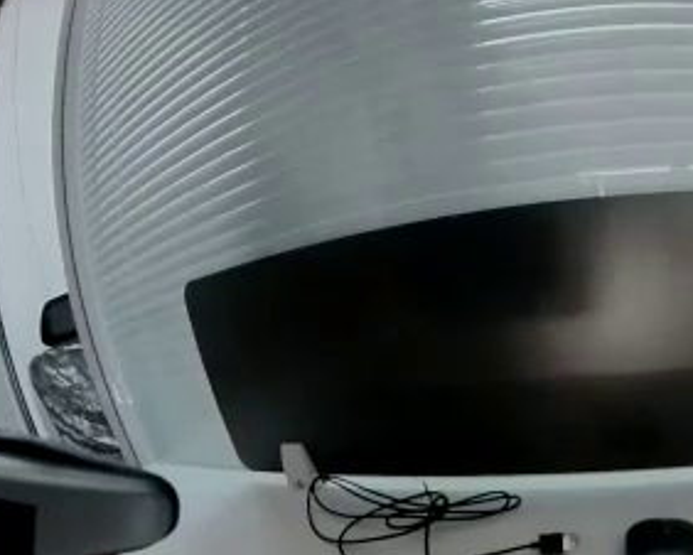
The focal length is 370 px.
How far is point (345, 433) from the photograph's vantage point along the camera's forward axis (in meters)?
0.376

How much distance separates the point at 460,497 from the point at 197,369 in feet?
1.345

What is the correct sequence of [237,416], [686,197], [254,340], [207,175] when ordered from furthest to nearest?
[207,175] > [237,416] > [254,340] > [686,197]

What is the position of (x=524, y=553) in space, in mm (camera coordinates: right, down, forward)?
(114, 201, 200)

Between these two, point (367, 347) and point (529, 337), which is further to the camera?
point (367, 347)

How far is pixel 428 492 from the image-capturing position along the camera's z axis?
31.9cm

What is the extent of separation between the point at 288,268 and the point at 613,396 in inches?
12.45

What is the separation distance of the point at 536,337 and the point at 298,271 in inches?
8.91

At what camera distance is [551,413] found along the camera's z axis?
0.852 feet

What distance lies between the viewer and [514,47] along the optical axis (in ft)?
1.004

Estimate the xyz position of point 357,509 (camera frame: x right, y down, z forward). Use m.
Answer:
(-0.005, 0.224, 0.336)

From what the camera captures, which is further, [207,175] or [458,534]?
[207,175]

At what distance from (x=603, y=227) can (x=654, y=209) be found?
0.041 metres

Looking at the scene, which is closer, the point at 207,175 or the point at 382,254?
the point at 382,254

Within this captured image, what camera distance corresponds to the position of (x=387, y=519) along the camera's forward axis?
0.995ft

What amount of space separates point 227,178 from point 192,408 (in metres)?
0.323

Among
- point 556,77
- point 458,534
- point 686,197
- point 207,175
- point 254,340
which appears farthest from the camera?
point 207,175

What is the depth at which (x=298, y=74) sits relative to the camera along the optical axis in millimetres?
432

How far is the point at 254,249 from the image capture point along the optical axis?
47.7 centimetres

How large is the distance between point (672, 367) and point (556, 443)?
4.79 inches

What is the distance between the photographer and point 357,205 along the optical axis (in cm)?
39.7

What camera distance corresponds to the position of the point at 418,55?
0.356 meters

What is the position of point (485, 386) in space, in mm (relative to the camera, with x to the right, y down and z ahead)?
(112, 90, 290)
